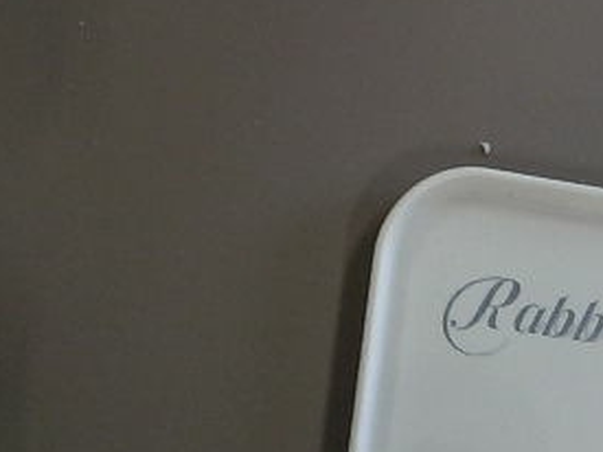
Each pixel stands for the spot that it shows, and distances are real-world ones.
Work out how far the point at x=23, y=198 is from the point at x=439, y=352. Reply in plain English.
About 14.8 cm apart.
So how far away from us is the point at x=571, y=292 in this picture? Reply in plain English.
Approximately 36.1 cm.
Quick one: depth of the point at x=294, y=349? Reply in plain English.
About 34.8 cm.
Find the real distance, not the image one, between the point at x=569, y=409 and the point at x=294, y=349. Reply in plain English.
9.9 cm or so.
